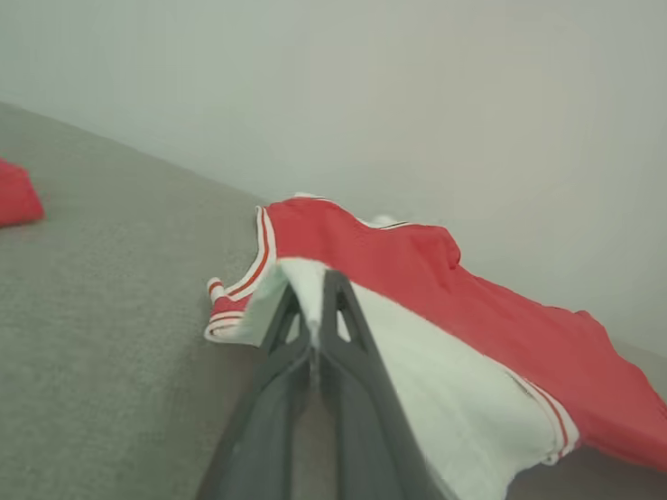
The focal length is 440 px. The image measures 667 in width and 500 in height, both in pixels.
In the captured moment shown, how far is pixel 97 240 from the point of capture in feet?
0.88

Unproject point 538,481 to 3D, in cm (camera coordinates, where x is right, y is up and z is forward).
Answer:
(12.7, -14.3, 26.4)

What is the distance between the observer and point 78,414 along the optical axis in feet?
0.58

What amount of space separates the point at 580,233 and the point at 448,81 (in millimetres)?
304

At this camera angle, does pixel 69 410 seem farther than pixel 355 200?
No

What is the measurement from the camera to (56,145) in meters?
0.36

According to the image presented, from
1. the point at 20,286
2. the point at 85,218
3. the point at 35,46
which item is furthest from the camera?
the point at 35,46

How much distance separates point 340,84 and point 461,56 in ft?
0.47

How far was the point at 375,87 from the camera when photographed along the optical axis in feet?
1.77

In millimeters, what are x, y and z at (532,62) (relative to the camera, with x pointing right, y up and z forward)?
(236, 222, 537)

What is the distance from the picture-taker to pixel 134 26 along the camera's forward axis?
1.603 feet

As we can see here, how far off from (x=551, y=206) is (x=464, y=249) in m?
0.13

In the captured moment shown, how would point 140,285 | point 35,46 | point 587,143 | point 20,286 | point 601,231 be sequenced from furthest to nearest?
point 601,231
point 587,143
point 35,46
point 140,285
point 20,286

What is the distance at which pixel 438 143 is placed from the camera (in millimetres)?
574

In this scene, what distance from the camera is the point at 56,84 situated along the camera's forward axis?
508mm

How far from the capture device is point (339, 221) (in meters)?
0.42

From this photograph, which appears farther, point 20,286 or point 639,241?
point 639,241

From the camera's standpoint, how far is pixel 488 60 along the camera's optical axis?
1.748 feet

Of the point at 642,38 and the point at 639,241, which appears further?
the point at 639,241

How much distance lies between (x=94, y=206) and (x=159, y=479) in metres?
0.20

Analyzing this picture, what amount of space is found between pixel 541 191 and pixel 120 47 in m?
0.56

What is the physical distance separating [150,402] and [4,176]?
0.17m

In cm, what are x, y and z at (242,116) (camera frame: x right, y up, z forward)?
(-11.2, 16.4, 54.2)
